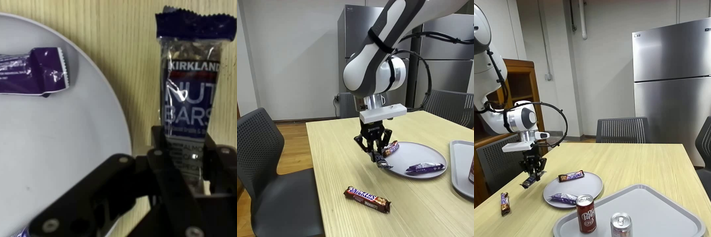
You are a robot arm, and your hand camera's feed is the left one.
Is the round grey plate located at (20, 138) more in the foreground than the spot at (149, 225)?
No.

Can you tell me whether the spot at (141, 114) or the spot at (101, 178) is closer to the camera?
The spot at (101, 178).

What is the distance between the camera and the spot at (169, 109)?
13.7 cm.

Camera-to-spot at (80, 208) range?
8.8 cm.

